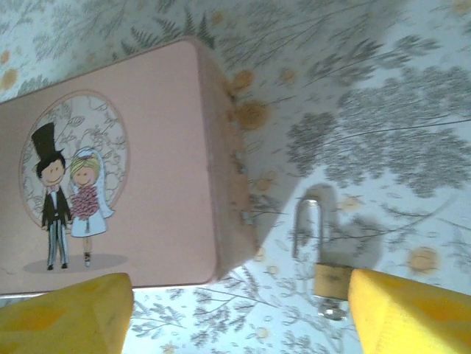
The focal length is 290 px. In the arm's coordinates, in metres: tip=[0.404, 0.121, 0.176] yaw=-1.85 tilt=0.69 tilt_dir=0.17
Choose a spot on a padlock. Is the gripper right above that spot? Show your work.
Padlock: at (331, 280)
Where the gripper would land: (305, 248)
Offset right in the picture ≈ 0.020 m
Offset up in the picture ≈ -0.024 m
Picture right, in the arm's axes = (cos(yaw), sin(yaw)) = (cos(-1.85), sin(-1.85)) = (-0.276, -0.961)
Picture up, in the arm's axes = (-sin(yaw), cos(yaw)) = (0.961, -0.276)
Move = offset right * picture right + offset up * picture up = 0.020 * (-0.276, -0.961) + (-0.024) * (0.961, -0.276) = (-0.029, -0.013) m
New position = tip + move = (0.404, 0.121) + (-0.029, -0.013) = (0.375, 0.108) m
Length of the move = sqrt((-0.029)^2 + (-0.013)^2) = 0.032 m
Lined up (within 0.02 m)? 0.032 >= 0.02, so no
